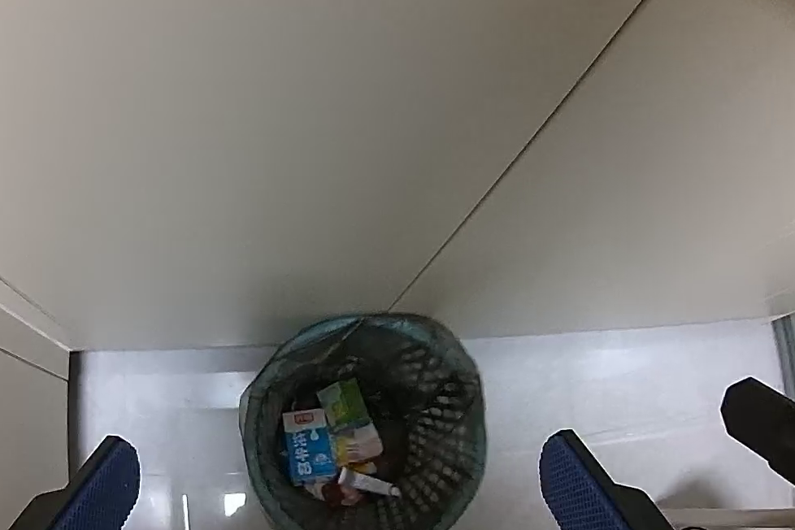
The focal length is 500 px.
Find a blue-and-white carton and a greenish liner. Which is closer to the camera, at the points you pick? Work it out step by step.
Blue-and-white carton: pixel (308, 450), depth ≈ 71.1 cm
Greenish liner: pixel (343, 332), depth ≈ 58.2 cm
Compare the depths: 58.2 < 71.1
Closer to the camera: greenish liner
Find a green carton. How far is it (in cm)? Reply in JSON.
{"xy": [346, 405], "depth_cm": 73.2}
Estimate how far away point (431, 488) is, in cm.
59.4
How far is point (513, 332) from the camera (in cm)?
75.0
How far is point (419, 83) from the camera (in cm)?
20.4
